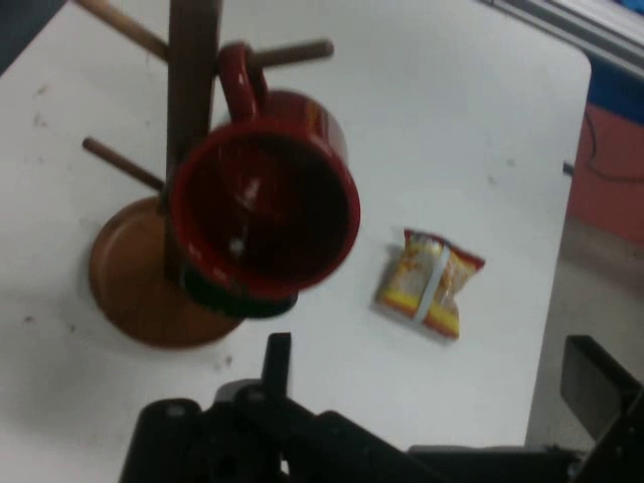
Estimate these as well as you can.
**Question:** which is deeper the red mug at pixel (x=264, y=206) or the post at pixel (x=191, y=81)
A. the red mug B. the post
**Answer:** A.

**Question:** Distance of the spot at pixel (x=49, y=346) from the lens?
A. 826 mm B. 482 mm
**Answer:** B.

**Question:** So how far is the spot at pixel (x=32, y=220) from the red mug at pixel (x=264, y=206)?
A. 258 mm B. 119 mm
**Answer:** A.

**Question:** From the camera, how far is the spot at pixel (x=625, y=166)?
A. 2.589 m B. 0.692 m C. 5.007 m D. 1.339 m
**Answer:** D.

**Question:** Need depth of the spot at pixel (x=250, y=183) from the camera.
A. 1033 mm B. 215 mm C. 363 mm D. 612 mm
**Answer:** C.

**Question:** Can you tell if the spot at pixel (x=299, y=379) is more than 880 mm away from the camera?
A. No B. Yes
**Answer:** A.

